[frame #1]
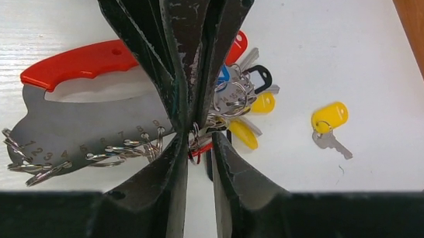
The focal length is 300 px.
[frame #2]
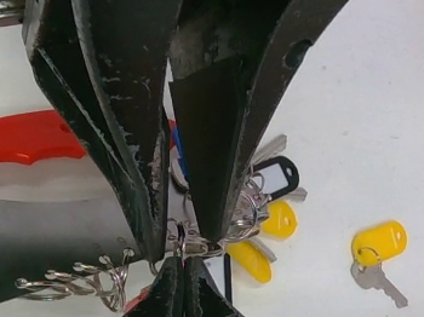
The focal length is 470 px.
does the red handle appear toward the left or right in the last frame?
left
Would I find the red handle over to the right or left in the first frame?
left
